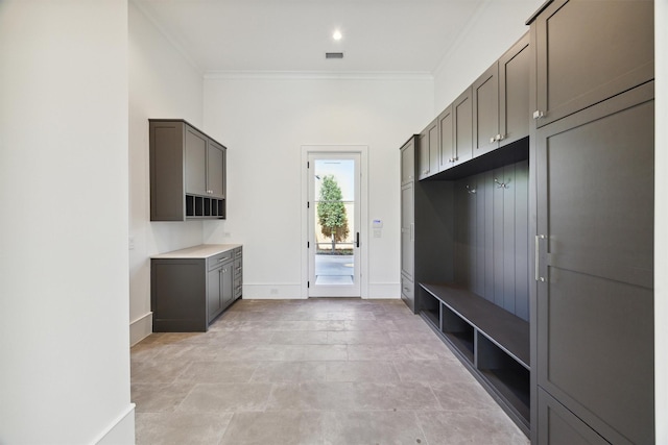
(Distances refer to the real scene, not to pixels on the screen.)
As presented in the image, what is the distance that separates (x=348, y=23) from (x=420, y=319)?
12.7 feet

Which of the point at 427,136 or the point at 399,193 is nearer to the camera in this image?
the point at 427,136

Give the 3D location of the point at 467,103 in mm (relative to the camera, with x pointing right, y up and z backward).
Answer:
(1239, 1108, -2689)

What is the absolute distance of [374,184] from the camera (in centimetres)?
491

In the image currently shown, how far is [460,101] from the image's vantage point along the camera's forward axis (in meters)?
2.81

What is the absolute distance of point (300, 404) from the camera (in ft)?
6.89

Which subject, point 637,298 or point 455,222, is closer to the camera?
point 637,298

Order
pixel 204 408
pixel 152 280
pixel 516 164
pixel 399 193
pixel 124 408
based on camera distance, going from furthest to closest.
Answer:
1. pixel 399 193
2. pixel 152 280
3. pixel 516 164
4. pixel 204 408
5. pixel 124 408

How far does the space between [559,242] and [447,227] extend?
8.71 ft

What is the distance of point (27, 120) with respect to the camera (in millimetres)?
1171

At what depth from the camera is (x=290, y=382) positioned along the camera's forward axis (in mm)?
2379

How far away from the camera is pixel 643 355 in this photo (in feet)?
3.41

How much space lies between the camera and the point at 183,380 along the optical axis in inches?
95.5

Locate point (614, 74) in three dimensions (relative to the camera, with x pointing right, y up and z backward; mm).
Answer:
(1097, 580, -1131)

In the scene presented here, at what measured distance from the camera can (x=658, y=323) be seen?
31.2 inches

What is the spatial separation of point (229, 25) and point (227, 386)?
4013mm

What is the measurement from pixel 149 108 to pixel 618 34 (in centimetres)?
408

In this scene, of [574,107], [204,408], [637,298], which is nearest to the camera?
[637,298]

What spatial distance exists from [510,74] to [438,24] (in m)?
2.07

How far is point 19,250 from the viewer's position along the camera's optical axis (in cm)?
115

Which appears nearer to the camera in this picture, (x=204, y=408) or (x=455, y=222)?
(x=204, y=408)

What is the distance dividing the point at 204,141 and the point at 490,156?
11.5 ft

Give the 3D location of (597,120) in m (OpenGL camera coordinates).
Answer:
(1.10, 0.43, -1.21)
